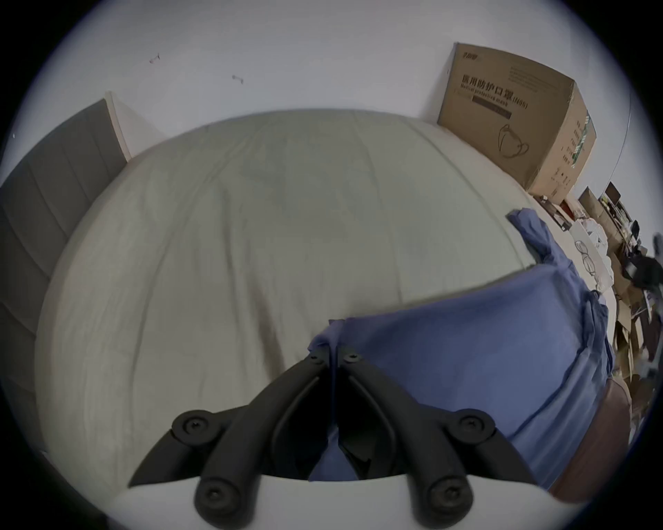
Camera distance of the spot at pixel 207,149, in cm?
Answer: Approx. 33.3 cm.
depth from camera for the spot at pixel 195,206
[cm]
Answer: Approx. 21.8 cm.
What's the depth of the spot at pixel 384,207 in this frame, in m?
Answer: Approx. 0.235 m.
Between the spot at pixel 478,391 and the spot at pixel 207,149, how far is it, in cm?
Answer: Approx. 59.3 cm.
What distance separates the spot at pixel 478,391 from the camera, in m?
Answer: Approx. 0.116 m.
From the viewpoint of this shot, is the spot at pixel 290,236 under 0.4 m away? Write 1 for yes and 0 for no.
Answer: 1
